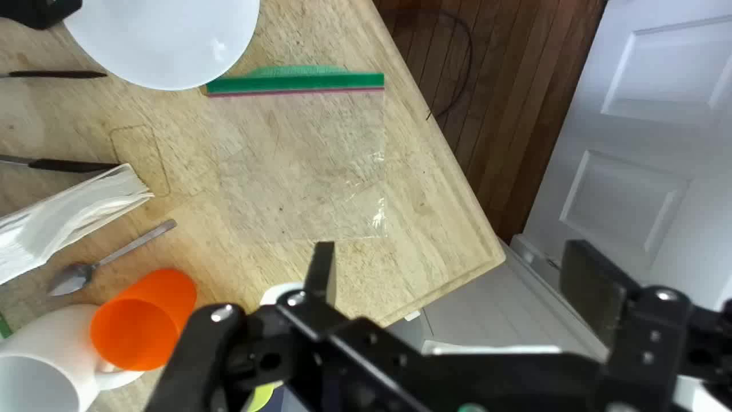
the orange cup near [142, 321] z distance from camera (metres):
0.43
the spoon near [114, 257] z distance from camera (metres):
0.43
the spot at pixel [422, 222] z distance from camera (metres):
0.45
